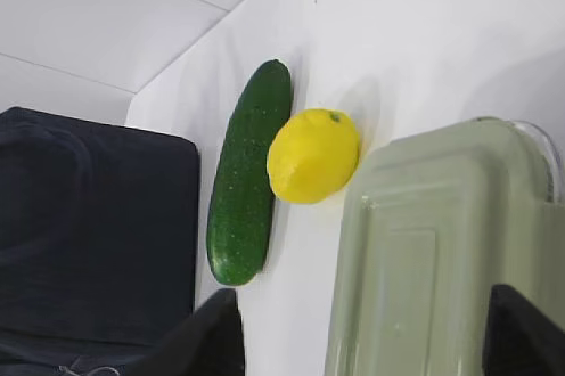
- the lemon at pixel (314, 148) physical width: 53 millimeters
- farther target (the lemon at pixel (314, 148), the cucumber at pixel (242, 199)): the cucumber
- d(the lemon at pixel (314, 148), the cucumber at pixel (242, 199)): 107 millimeters
